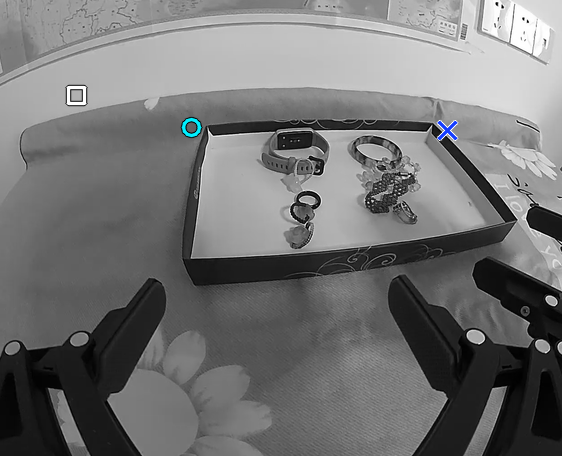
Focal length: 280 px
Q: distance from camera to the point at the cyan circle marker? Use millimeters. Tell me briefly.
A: 347mm or so.
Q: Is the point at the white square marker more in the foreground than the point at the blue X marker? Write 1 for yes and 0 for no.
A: 1
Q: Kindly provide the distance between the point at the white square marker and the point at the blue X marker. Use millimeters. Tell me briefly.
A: Roughly 606mm.
